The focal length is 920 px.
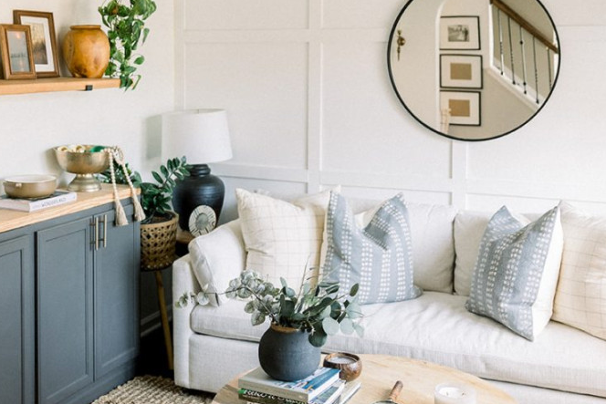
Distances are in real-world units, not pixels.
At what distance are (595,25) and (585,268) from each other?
1221 millimetres

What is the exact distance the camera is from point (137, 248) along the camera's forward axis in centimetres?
413

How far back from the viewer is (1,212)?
3433 millimetres

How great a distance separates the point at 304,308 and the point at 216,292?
1.22 meters

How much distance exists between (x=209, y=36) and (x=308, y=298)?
2.60 meters

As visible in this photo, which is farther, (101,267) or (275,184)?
(275,184)

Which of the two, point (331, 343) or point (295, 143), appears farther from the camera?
point (295, 143)

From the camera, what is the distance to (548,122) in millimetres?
4359

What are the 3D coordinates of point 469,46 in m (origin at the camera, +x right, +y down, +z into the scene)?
(0.78, -0.73, 4.46)

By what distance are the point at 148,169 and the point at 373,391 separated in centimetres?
244

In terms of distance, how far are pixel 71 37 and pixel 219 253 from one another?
3.83ft

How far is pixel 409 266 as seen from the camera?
4.00 meters

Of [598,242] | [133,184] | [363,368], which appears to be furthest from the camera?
[133,184]

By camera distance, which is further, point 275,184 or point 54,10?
point 275,184

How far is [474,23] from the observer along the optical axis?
443 cm

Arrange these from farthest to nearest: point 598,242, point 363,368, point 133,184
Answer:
point 133,184, point 598,242, point 363,368

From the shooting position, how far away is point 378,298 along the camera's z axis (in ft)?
12.8

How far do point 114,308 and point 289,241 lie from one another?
83cm

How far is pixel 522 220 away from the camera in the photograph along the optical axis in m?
4.01

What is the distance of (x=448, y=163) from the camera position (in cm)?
456

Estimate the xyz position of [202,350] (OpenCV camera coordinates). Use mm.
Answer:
(-433, 640, 3908)

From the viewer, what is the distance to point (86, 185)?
4.01 m

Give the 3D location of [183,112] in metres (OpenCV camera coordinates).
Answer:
(-0.63, -0.47, 4.78)
